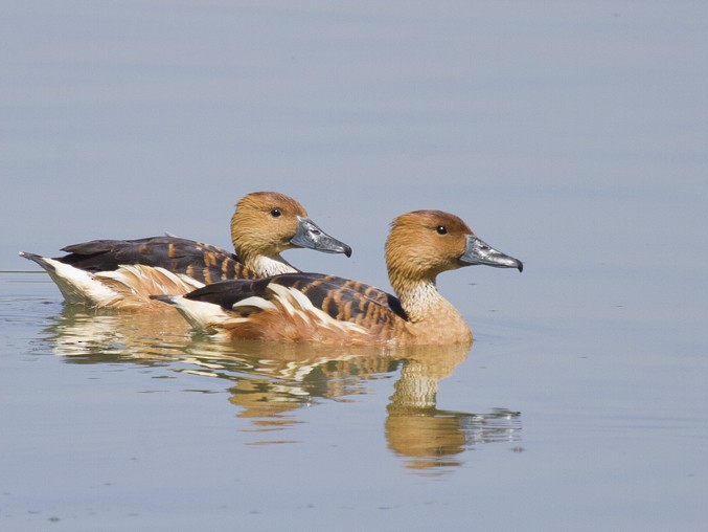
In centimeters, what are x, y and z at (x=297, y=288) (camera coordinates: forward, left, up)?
(1370, 49, -19)

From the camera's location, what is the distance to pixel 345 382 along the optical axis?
12320 mm

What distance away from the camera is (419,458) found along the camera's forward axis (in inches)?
398

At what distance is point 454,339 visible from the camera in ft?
45.5

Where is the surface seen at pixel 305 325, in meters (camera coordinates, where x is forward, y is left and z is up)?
(13.62, 0.41, -0.51)

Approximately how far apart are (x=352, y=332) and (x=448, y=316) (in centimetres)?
91

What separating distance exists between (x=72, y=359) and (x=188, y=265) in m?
2.86

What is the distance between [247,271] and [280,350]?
2376mm

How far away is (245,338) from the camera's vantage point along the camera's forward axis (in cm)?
1384

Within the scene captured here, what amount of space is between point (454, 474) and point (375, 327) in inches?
159

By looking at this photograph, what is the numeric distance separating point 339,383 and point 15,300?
15.4ft

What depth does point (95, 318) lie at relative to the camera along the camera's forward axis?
49.8ft

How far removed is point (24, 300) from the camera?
1573 cm

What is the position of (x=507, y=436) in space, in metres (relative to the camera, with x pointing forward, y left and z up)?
(10.64, -1.03, -1.14)

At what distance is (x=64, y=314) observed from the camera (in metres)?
15.2

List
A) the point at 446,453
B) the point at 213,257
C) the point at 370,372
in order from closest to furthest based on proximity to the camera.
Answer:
the point at 446,453
the point at 370,372
the point at 213,257

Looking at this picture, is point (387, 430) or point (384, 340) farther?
point (384, 340)

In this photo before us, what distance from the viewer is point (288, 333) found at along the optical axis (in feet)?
44.8

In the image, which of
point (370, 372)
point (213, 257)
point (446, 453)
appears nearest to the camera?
point (446, 453)

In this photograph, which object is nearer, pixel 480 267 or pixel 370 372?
pixel 370 372

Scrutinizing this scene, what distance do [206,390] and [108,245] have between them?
419 centimetres

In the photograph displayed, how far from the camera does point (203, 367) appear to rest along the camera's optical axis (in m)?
12.6
